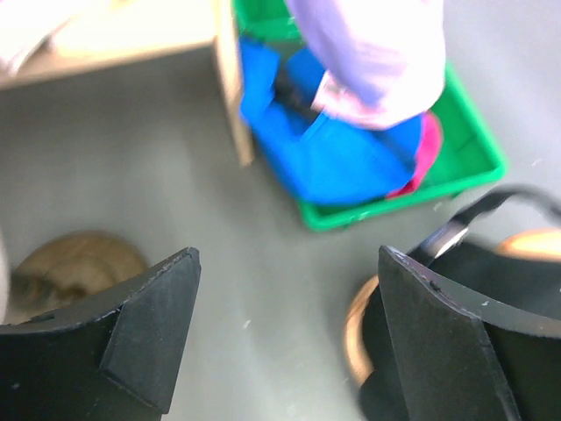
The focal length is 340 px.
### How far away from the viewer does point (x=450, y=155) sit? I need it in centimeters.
46.0 centimeters or so.

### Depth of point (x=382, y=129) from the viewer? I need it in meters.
I'd estimate 0.400 meters.

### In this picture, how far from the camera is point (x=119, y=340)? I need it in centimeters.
That's 8.0 centimeters.

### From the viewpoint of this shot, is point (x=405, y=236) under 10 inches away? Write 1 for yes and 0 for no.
0

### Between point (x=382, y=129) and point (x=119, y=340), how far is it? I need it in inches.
It's about 14.8 inches.

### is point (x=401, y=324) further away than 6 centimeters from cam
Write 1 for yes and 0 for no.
1

